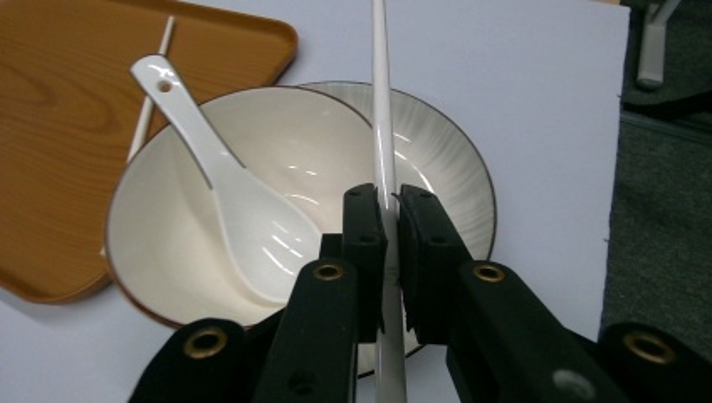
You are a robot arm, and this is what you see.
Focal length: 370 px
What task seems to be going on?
Picking up or moving a white stick among tableware.
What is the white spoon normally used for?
It is normally used for eating soup or other liquid foods.
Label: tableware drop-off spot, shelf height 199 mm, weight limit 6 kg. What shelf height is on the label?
The label gives a shelf height of 199 mm.
i need the depth for the bowl at pixel <158, 227>
Roughly 167 millimeters from the viewpoint.
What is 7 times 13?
91
how far away is point <649, 93> from the camera in this shot
Depth: 1144 millimeters.
Identify the one closer to the camera: point <123, 51> or point <256, 355>.
That's point <256, 355>.
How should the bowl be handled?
Gently, without knocking or dropping it.
What's farther from the viewpoint: point <219, 306> or point <440, 89>?
Point <440, 89> is more distant.
